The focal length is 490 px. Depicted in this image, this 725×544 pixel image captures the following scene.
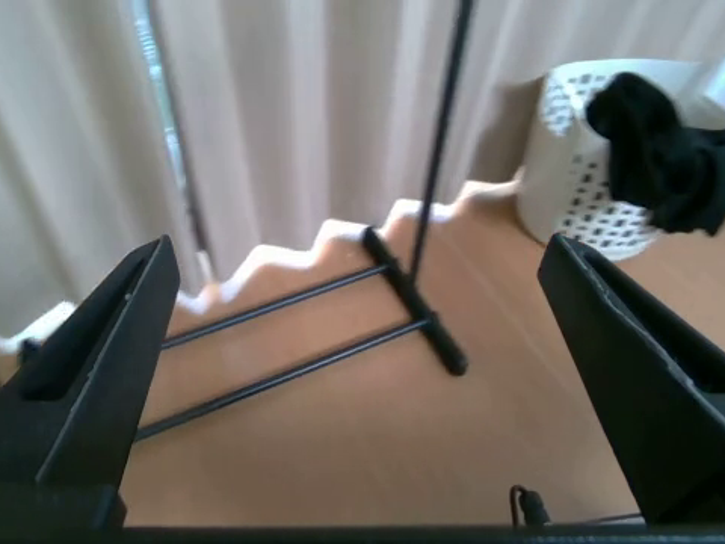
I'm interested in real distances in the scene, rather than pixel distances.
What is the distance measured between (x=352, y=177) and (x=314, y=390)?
0.46 meters

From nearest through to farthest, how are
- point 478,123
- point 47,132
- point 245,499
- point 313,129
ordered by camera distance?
1. point 47,132
2. point 245,499
3. point 313,129
4. point 478,123

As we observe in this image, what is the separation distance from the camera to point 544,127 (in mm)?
1047

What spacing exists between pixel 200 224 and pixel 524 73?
29.65 inches

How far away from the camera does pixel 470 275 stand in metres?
1.15

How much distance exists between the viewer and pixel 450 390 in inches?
37.46

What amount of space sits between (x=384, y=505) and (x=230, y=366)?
0.38 meters

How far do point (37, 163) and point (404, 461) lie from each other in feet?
2.47

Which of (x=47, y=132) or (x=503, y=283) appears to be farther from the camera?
(x=503, y=283)

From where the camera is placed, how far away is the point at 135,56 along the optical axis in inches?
25.12

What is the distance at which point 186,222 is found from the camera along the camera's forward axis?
88.1cm

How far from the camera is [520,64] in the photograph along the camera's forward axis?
1.07 meters

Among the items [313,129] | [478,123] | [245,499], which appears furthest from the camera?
[478,123]

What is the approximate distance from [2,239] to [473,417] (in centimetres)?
88.0

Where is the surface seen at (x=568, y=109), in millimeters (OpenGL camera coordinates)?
(389, 309, -967)

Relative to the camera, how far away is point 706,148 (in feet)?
3.01

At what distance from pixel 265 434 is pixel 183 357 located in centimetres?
23.4

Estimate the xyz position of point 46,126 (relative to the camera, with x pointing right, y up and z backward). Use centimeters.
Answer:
(-46.1, 21.3, -68.6)

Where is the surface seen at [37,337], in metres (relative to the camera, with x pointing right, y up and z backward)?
(-0.666, -0.134, -0.964)

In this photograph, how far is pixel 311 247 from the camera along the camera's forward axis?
3.732ft

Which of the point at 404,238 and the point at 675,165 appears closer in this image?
the point at 675,165

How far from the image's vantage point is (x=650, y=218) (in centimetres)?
104.0

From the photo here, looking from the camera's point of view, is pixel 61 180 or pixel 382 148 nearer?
pixel 61 180
